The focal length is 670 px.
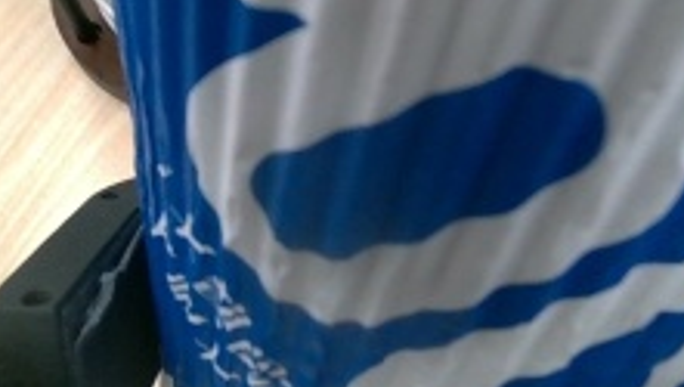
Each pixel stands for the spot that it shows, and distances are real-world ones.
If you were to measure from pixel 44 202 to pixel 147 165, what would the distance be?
17.3cm

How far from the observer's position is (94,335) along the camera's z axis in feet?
0.235

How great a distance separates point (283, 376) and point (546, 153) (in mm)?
33

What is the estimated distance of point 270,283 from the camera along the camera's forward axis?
2.31 inches

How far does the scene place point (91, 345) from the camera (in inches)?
2.81

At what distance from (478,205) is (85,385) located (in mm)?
46

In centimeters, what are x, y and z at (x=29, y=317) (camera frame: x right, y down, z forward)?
(-3.1, 1.2, 6.7)

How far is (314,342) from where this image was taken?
61mm

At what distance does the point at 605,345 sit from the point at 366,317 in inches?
0.83

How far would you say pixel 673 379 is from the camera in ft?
0.212

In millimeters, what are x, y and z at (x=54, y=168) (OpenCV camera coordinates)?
(-95, -8, 222)

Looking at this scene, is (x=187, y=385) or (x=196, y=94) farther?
(x=187, y=385)

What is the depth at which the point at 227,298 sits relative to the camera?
6.3cm

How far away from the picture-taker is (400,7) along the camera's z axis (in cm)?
4.3

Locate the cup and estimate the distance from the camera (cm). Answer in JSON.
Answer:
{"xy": [465, 171], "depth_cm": 4.9}

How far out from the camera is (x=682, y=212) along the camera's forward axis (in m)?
0.051

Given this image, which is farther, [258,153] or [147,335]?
[147,335]

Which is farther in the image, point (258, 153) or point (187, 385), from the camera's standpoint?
point (187, 385)
